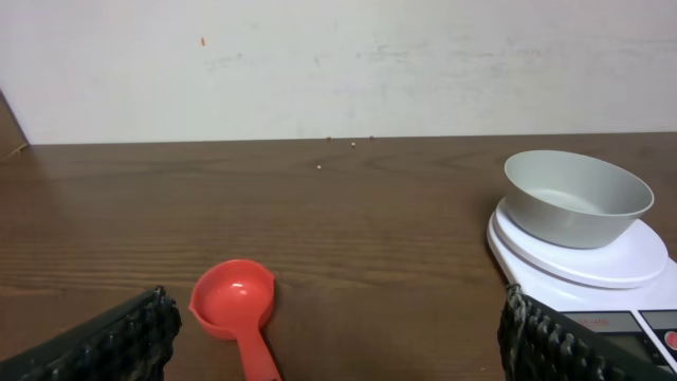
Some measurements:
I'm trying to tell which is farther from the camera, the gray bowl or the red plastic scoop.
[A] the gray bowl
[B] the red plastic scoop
[A] the gray bowl

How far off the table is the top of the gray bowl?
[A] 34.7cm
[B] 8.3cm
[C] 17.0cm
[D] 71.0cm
[B] 8.3cm

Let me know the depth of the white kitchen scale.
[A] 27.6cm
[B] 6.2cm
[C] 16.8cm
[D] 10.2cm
[A] 27.6cm

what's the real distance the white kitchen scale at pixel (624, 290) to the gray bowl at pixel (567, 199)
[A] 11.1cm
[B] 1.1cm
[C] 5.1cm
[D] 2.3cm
[A] 11.1cm

